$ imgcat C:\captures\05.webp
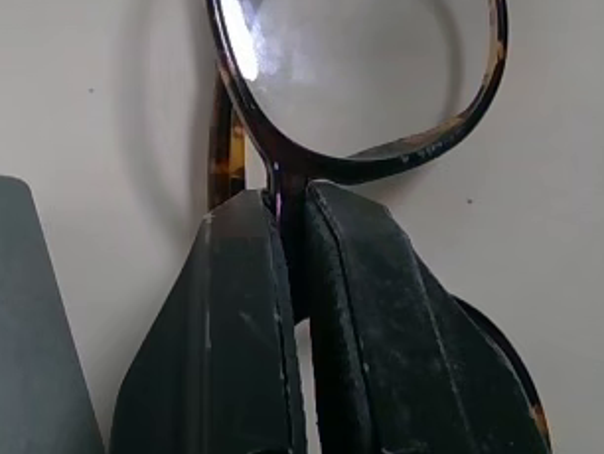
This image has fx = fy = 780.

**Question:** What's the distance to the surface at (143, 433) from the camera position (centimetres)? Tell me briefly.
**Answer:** 6.4 cm from the camera.

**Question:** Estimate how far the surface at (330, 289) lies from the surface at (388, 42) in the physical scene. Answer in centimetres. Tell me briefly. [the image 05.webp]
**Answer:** My estimate is 6.4 cm.

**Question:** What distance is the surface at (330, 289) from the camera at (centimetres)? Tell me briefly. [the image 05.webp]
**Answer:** It's about 7.6 cm away.

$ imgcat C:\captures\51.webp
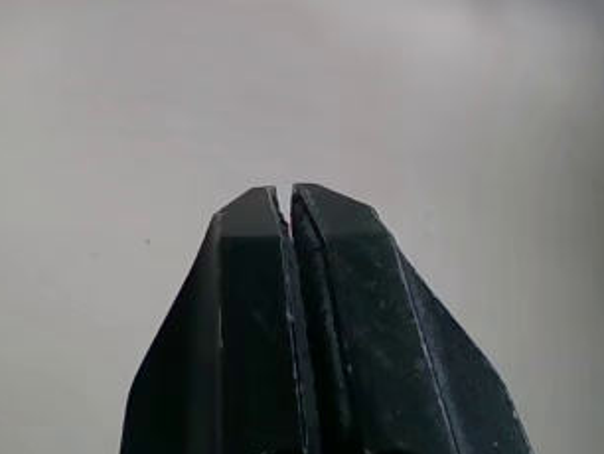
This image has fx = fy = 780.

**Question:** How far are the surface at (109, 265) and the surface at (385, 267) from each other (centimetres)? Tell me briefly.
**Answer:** ~14.0 cm

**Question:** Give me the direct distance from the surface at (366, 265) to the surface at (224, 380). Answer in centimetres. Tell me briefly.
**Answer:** Around 1.9 cm, point to point.

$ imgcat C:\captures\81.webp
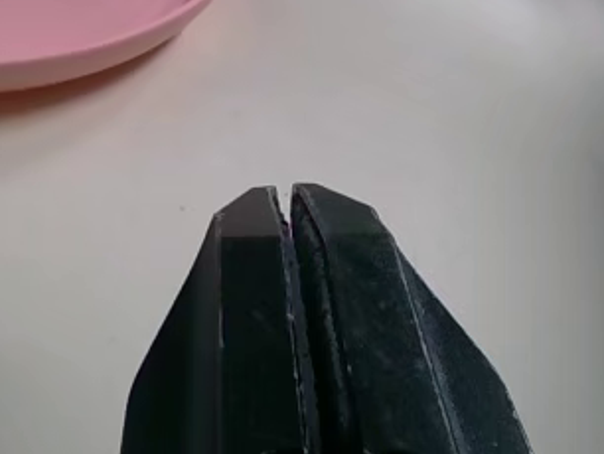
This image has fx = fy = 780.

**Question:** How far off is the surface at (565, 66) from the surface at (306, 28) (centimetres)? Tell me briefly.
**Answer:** I get 10.4 cm.

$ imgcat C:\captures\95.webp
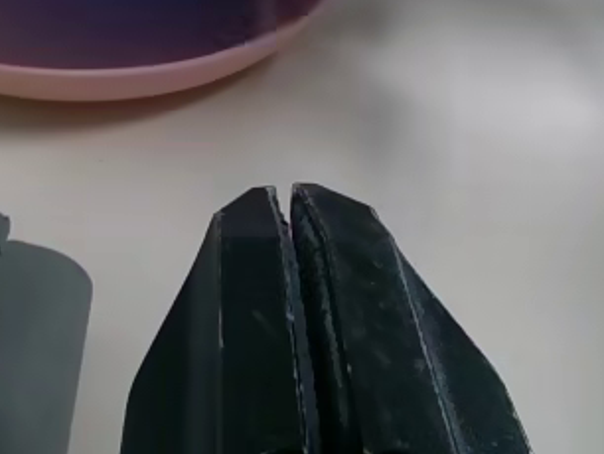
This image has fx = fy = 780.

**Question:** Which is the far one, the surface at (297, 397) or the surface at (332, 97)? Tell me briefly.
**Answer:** That would be the surface at (332, 97).

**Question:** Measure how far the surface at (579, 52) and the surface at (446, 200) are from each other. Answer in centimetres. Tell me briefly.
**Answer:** Somewhere around 11.4 cm.

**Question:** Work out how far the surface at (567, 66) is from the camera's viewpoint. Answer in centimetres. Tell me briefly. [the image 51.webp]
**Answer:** About 30.7 cm from the camera.

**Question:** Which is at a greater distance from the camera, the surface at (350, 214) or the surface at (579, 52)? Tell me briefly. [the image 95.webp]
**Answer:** It's the surface at (579, 52).

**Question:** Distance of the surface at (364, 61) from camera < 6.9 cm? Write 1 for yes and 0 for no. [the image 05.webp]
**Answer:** 0

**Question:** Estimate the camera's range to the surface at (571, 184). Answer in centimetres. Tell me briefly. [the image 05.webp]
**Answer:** Estimated at 12.9 cm.

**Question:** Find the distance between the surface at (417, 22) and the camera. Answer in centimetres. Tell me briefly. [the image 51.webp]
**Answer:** 30.8 cm, roughly.

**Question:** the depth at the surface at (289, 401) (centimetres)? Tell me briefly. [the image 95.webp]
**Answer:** 6.2 cm from the camera.

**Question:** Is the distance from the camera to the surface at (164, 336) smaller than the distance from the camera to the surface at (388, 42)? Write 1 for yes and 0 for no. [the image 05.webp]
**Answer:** 1

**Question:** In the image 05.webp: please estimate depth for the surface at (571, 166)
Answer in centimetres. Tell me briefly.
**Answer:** Roughly 13.0 cm.

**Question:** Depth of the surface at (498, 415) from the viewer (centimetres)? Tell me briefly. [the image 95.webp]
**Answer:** 6.7 cm or so.

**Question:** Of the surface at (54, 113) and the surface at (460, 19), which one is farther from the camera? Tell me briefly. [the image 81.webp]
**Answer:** That would be the surface at (460, 19).

